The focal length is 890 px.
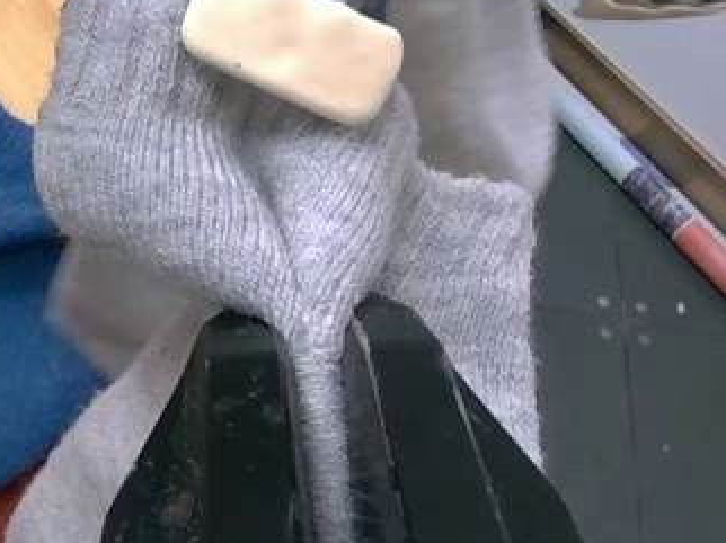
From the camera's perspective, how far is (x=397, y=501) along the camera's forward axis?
67mm

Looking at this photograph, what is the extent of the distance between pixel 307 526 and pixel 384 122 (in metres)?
0.05

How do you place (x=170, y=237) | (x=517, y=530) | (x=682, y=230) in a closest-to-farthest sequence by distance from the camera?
(x=517, y=530)
(x=170, y=237)
(x=682, y=230)

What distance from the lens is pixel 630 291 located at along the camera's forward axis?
1.17 m

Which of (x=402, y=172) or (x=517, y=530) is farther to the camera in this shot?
(x=402, y=172)

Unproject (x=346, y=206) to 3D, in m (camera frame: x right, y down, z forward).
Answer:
(-0.002, -0.007, 0.096)

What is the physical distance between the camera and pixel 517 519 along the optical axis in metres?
0.07

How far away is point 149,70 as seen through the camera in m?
0.10

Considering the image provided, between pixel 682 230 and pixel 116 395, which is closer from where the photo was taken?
pixel 116 395

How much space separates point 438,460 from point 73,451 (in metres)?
0.07

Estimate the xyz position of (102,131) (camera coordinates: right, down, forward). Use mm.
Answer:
(-29, -15, 94)

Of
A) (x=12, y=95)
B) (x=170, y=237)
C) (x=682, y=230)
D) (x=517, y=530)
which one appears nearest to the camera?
(x=517, y=530)

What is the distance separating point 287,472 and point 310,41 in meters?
0.05

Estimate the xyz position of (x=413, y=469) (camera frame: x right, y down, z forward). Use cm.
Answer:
(0.4, 1.5, 6.9)

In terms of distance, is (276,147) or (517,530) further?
(276,147)

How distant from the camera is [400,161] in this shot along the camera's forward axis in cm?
10.4

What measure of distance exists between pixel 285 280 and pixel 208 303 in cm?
1.0

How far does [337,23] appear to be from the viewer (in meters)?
0.10

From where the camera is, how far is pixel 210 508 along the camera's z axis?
6.4 cm

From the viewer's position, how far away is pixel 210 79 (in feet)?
0.32

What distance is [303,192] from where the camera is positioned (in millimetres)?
96

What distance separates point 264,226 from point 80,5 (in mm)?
35
